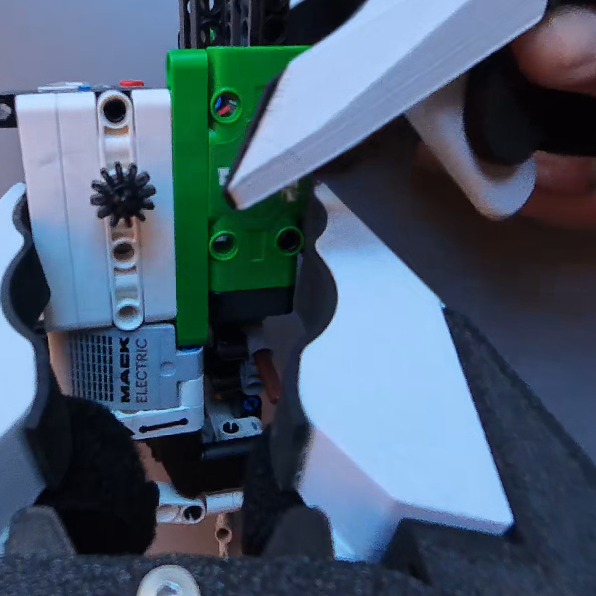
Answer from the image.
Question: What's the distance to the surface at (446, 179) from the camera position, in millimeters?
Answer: Approximately 231 mm.

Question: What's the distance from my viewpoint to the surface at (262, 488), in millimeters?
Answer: The depth is 109 mm.

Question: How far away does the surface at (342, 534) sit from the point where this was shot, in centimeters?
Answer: It's roughly 7.7 cm from the lens.

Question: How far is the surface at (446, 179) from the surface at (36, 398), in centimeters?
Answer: Somewhere around 19.9 cm.

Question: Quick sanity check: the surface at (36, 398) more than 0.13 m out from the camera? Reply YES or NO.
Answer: NO

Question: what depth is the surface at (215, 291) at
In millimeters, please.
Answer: Roughly 125 mm.

